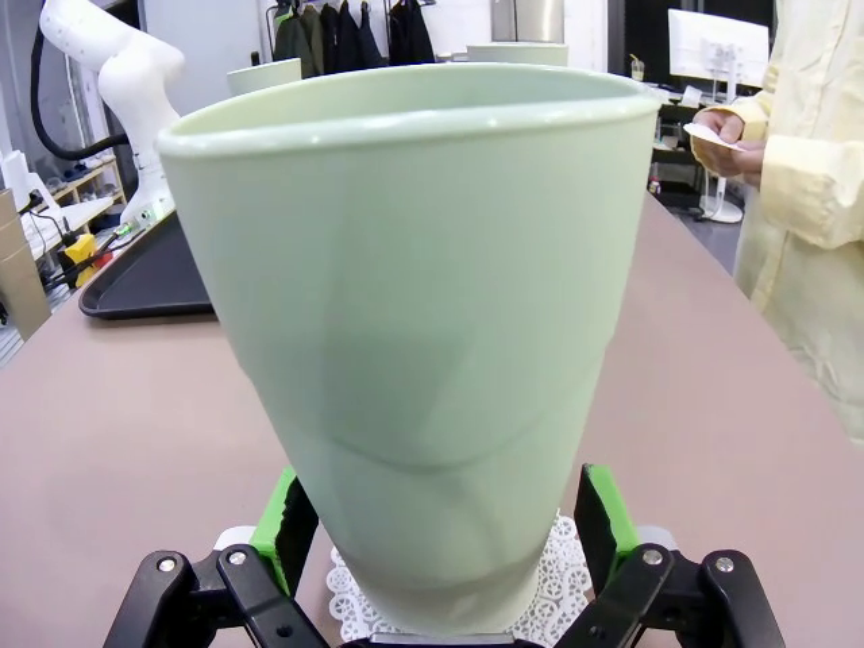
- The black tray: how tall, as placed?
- 0.7 inches
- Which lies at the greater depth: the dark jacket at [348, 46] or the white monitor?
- The dark jacket
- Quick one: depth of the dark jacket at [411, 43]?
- 130.8 inches
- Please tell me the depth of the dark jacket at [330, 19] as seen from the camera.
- 127.8 inches
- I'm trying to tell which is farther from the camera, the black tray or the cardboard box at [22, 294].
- The cardboard box
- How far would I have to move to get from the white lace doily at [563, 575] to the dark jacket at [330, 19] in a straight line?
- 163.3 inches
